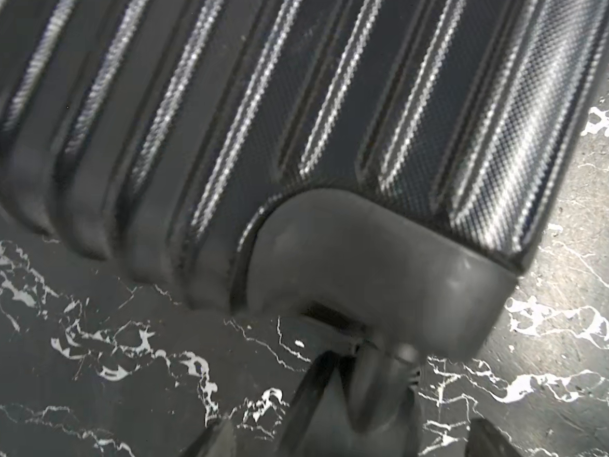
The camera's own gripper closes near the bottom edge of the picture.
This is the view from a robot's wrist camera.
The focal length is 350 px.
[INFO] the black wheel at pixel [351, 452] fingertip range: 1.3 cm
